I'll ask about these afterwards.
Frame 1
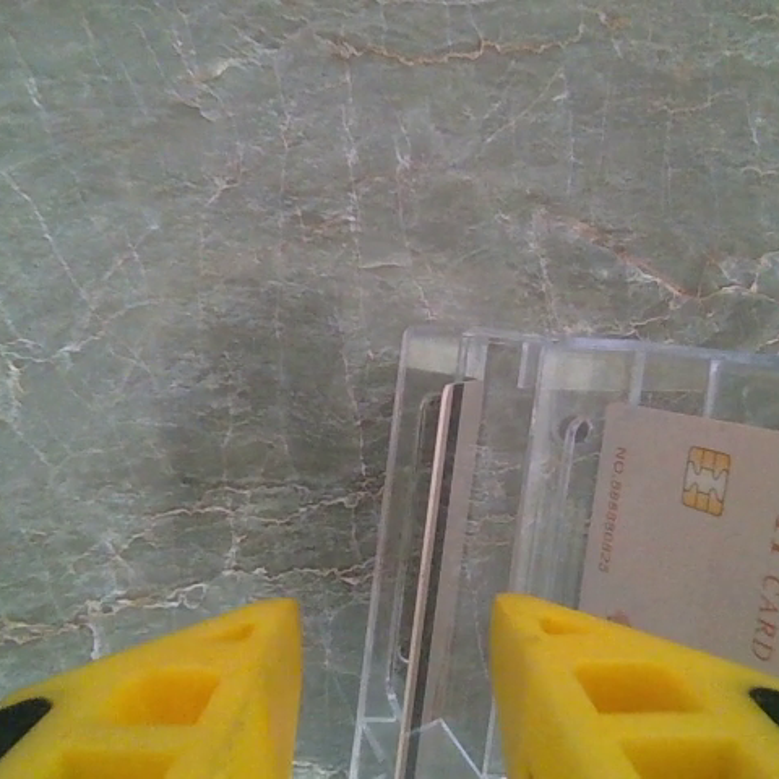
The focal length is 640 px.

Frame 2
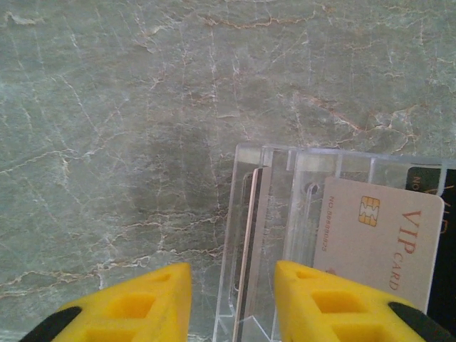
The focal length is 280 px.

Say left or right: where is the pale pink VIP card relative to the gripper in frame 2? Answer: right
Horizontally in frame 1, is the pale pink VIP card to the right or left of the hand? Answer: right
